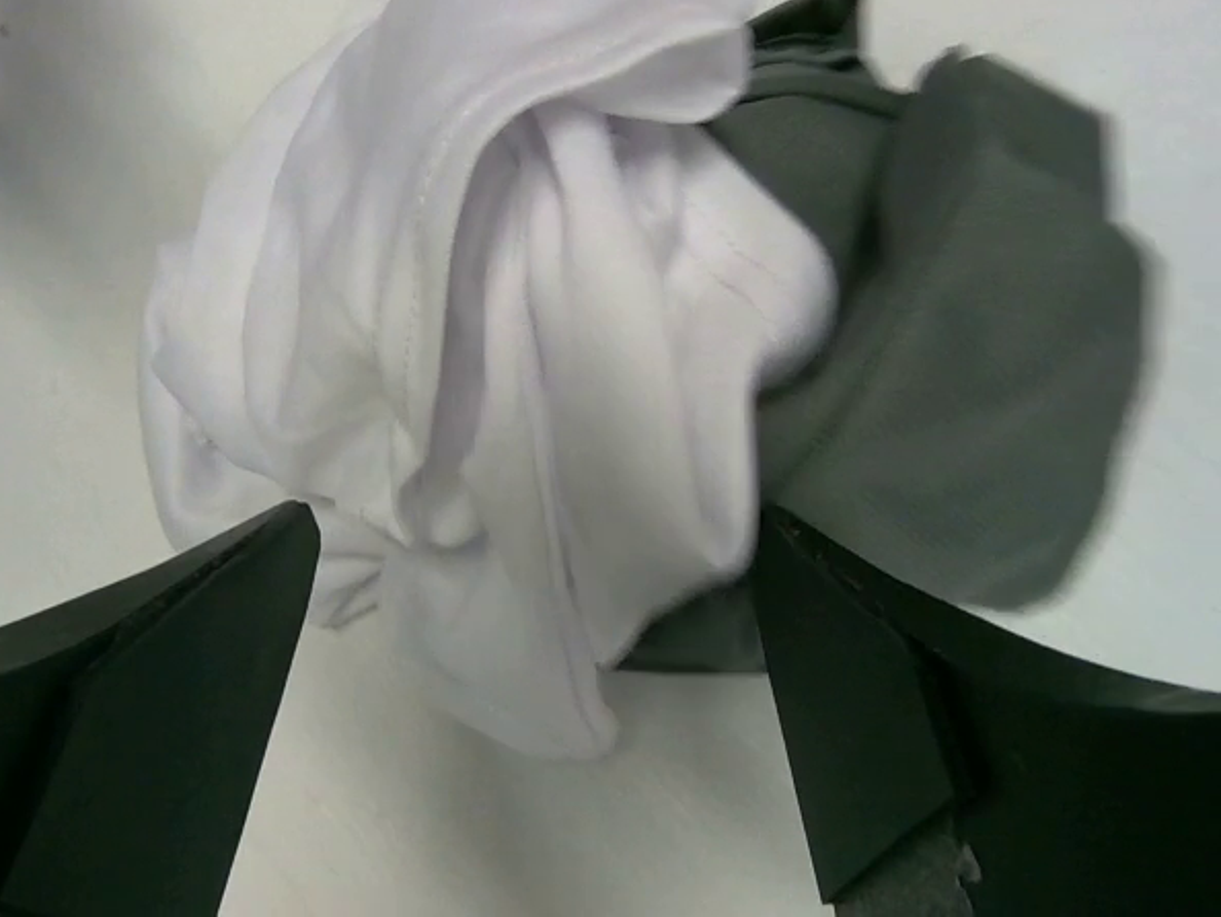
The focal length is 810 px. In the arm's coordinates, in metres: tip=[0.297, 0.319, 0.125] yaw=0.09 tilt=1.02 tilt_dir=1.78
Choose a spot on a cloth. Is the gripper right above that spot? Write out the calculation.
Cloth: pixel (477, 305)
Where the gripper would land: (539, 526)
Gap right in the image ≈ -0.008 m
Gap up in the image ≈ 0.040 m
Image right, in the arm's axes = (cos(yaw), sin(yaw)) = (cos(0.09), sin(0.09)) = (0.996, 0.090)
Image up, in the arm's axes = (-sin(yaw), cos(yaw)) = (-0.090, 0.996)
Move = gap right × image right + gap up × image up = -0.008 × (0.996, 0.090) + 0.040 × (-0.090, 0.996) = (-0.012, 0.039) m
New position = tip + move = (0.297, 0.319) + (-0.012, 0.039) = (0.285, 0.358) m
Length of the move = √((-0.012)² + 0.039²) = 0.041 m
Lined up (within 0.02 m)? 0.041 ≥ 0.02, so no
